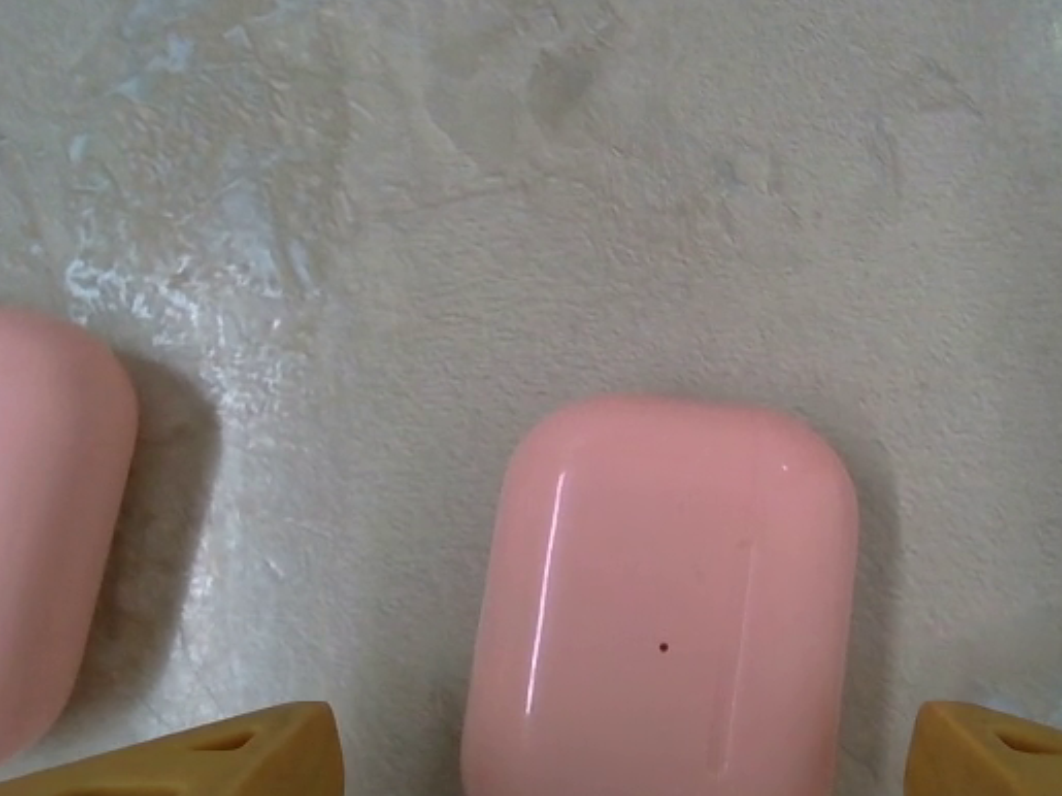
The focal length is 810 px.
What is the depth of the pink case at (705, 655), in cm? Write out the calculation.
Real size ~ 4.4 cm
Endpoints: (480, 629), (842, 672)
Size in the image = sqrt((842 - 480)**2 + (672 - 629)**2) = 365 px
Distance = focal length * real size / size in the image = 810 * 4.4 / 365 = 9.8 cm
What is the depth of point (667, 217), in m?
0.12
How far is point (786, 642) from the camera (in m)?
0.10
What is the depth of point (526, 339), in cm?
11.8
